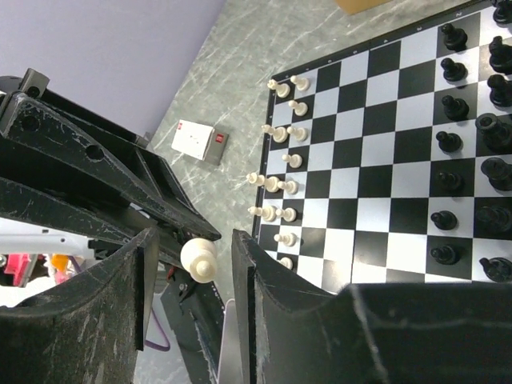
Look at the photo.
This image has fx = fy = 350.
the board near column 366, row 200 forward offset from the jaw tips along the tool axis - 5 in
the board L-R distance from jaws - 6 in to the right
